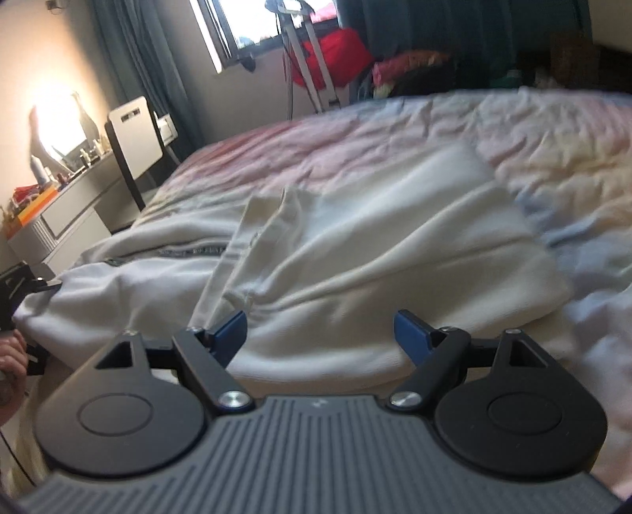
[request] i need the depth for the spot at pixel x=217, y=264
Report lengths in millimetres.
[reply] About 261 millimetres.
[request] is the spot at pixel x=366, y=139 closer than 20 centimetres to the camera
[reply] No.
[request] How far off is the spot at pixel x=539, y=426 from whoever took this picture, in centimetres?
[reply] About 4 centimetres.
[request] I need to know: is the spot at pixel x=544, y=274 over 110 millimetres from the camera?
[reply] Yes.
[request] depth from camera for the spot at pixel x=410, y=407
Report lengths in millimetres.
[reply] About 55 millimetres.
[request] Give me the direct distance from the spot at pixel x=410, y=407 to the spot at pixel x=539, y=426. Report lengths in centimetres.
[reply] About 3 centimetres.
